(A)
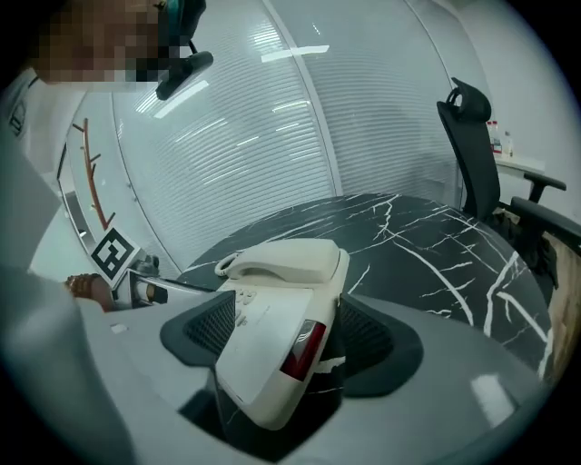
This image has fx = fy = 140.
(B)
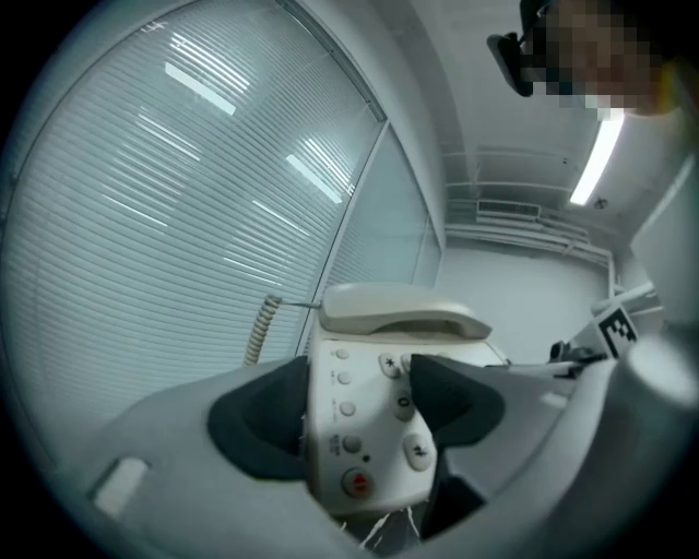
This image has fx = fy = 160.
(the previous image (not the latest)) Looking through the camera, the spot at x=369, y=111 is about 45.4 cm away.
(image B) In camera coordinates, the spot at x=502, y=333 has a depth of 168.3 cm.
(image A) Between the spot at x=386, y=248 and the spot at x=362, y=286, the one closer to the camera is the spot at x=362, y=286.
